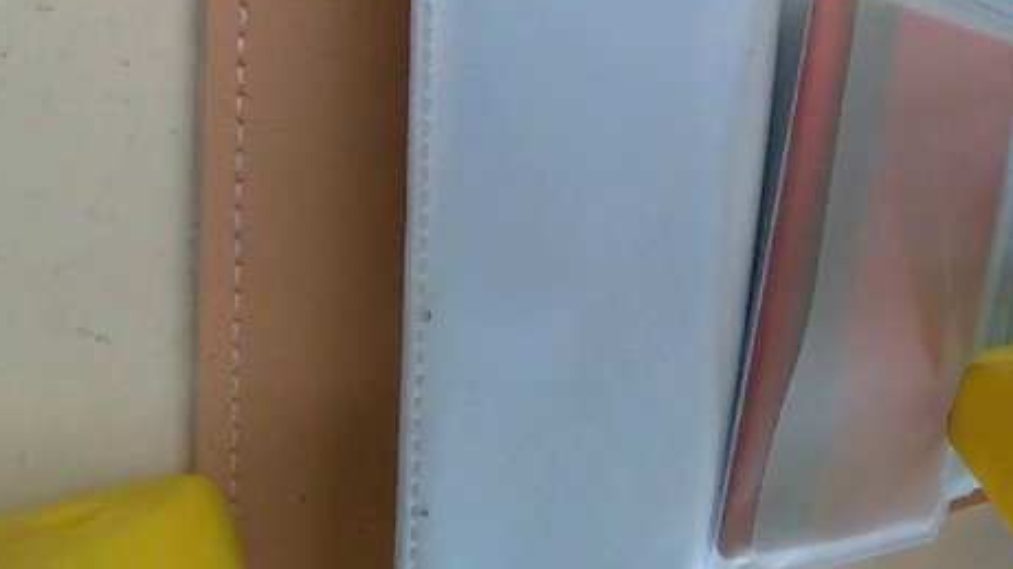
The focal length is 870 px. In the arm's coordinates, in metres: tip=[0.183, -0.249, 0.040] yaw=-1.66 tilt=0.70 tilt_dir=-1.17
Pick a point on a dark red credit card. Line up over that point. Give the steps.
Dark red credit card: pixel (908, 209)
Spot straight below the gripper: (607, 487)
Error right in the image ~ 0.061 m
Error up in the image ~ 0.025 m
Image right, in the arm's axes = (cos(yaw), sin(yaw)) = (cos(-1.66), sin(-1.66)) = (-0.089, -0.996)
Image up, in the arm's axes = (-sin(yaw), cos(yaw)) = (0.996, -0.089)
Move = error right * image right + error up * image up = 0.061 * (-0.089, -0.996) + 0.025 * (0.996, -0.089) = (0.019, -0.063) m
Target = tip + move = (0.183, -0.249) + (0.019, -0.063) = (0.202, -0.312) m
Length of the move = sqrt(0.019**2 + (-0.063)**2) = 0.066 m
Lined up to begin with (within 0.02 m)? 0.066 >= 0.02, so no
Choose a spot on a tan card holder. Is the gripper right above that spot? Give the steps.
Tan card holder: pixel (304, 209)
Spot straight below the gripper: (607, 487)
Error right in the image ~ -0.026 m
Error up in the image ~ 0.033 m
Image right, in the arm's axes = (cos(yaw), sin(yaw)) = (cos(-1.66), sin(-1.66)) = (-0.089, -0.996)
Image up, in the arm's axes = (-sin(yaw), cos(yaw)) = (0.996, -0.089)
Move = error right * image right + error up * image up = -0.026 * (-0.089, -0.996) + 0.033 * (0.996, -0.089) = (0.035, 0.023) m
Target = tip + move = (0.183, -0.249) + (0.035, 0.023) = (0.218, -0.226) m
Length of the move = sqrt(0.035**2 + 0.023**2) = 0.042 m
Lined up (within 0.02 m)? 0.042 >= 0.02, so no
